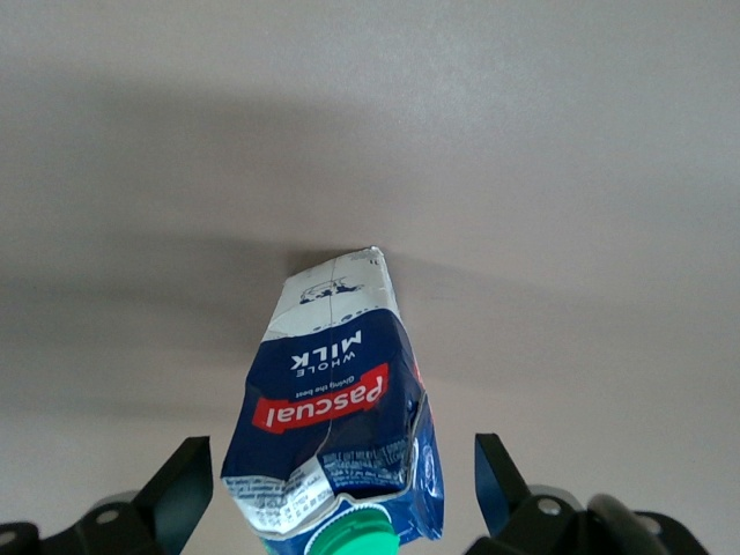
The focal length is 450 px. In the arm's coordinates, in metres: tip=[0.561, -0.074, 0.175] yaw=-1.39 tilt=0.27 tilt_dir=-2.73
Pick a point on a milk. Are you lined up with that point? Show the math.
Milk: at (335, 400)
Where the gripper would land: (343, 442)
Error right in the picture ≈ -0.002 m
Error up in the picture ≈ 0.017 m
Picture right, in the arm's axes = (cos(yaw), sin(yaw)) = (cos(-1.39), sin(-1.39)) = (0.180, -0.984)
Picture up, in the arm's axes = (-sin(yaw), cos(yaw)) = (0.984, 0.180)
Move = error right × picture right + error up × picture up = -0.002 × (0.180, -0.984) + 0.017 × (0.984, 0.180) = (0.016, 0.005) m
Goal = tip + move = (0.561, -0.074) + (0.016, 0.005) = (0.577, -0.069) m
Length of the move = √(0.016² + 0.005²) = 0.017 m
Lined up (within 0.02 m)? 0.017 < 0.02, so yes
